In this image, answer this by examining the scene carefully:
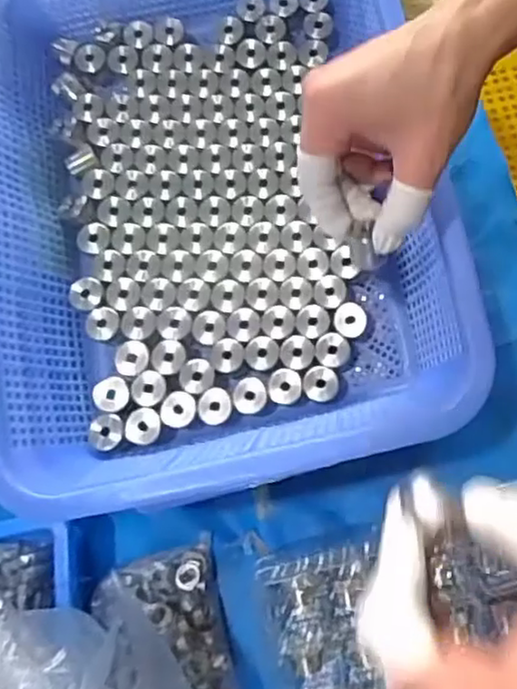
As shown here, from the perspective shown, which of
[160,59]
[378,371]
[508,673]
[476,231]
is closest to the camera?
[508,673]

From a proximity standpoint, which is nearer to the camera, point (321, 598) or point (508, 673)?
point (508, 673)

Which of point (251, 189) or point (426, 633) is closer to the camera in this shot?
point (426, 633)

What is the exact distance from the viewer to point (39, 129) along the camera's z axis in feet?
1.505

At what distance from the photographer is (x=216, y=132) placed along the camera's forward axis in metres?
0.453

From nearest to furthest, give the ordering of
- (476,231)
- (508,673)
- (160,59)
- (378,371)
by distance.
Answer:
(508,673) → (378,371) → (160,59) → (476,231)

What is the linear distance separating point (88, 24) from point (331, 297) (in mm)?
266

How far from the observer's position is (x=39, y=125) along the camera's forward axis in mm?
459

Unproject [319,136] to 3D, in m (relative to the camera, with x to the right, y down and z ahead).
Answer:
(0.030, -0.099, 0.301)

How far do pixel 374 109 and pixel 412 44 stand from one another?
0.117 ft

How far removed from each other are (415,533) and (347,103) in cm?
18.6

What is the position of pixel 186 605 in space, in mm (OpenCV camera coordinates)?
(-47, 185, 506)

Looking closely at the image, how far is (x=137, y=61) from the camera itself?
0.467 meters

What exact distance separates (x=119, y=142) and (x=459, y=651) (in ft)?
1.241

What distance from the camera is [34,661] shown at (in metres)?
0.411

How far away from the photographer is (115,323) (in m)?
0.435

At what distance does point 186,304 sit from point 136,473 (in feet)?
0.350

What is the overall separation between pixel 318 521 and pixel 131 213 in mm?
266

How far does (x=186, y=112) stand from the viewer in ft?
1.503

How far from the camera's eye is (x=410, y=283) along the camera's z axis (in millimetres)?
407

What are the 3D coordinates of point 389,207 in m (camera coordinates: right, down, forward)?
(0.064, -0.067, 0.307)

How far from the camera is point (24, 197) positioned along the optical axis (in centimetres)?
42.9
